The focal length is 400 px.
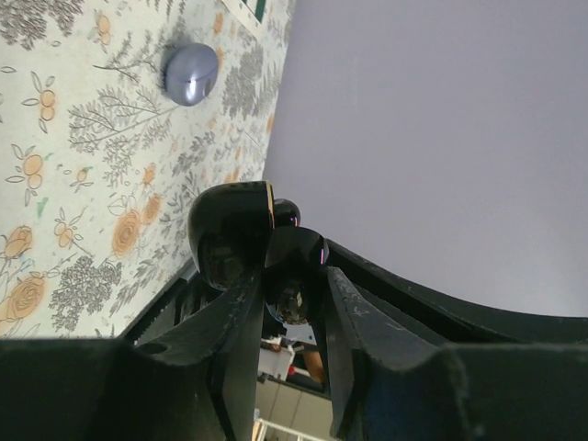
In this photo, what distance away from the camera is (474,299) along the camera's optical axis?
34.26 inches

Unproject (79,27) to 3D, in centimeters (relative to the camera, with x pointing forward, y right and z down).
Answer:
(22.1, -12.0, -10.8)

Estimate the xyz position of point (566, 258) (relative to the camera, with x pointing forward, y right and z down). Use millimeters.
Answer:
(796, 559, 78)

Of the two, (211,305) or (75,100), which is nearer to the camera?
(211,305)

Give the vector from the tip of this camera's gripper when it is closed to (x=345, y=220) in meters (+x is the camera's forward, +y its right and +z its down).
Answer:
(0.707, 0.113, -0.019)

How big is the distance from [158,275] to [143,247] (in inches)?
2.43

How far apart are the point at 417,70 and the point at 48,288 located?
26.42 inches

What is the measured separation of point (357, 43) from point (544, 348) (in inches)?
29.78

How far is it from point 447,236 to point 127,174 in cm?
68.9

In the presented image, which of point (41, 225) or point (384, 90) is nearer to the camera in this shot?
point (41, 225)

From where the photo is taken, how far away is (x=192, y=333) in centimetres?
8.2

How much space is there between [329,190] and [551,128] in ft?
1.394

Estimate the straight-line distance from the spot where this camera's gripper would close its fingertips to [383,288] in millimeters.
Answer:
44

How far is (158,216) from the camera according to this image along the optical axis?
38.9 centimetres

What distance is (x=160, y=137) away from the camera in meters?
0.347

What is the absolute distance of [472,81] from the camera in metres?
0.698

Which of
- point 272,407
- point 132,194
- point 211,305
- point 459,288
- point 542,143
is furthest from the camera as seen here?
point 272,407

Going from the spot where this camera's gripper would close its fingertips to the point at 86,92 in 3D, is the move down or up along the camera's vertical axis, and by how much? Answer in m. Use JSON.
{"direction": "up", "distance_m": 0.098}

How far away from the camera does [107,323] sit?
34.6 centimetres

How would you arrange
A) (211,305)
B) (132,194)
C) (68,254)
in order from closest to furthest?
(211,305), (68,254), (132,194)

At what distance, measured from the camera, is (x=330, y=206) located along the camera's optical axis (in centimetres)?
84.9

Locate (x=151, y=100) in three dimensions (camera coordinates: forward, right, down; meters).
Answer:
(0.316, -0.114, -0.096)

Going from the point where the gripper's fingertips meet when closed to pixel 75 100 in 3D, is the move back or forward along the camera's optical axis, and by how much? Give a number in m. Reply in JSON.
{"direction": "forward", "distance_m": 0.084}

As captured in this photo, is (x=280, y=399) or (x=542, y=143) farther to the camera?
(x=280, y=399)

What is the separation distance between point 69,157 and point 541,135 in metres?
0.762

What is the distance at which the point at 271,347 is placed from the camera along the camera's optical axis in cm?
116.9

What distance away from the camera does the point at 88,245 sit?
0.287 m
